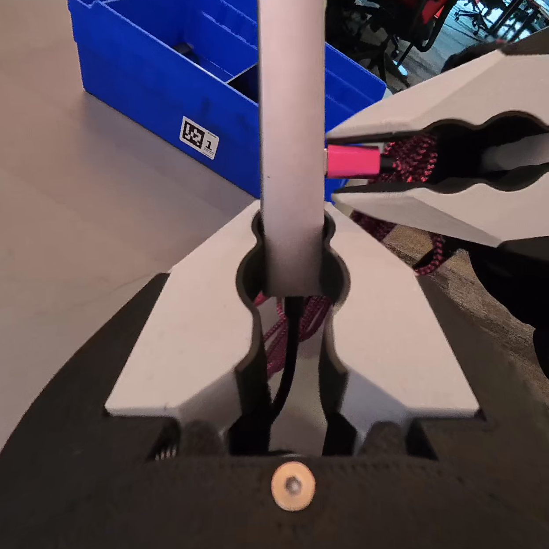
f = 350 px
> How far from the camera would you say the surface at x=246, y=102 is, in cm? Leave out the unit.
28.6
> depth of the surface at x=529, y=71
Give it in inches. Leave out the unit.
4.3
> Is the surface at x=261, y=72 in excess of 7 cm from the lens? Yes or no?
yes
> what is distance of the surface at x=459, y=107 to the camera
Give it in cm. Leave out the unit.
10.8
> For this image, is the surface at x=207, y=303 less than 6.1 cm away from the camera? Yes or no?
no
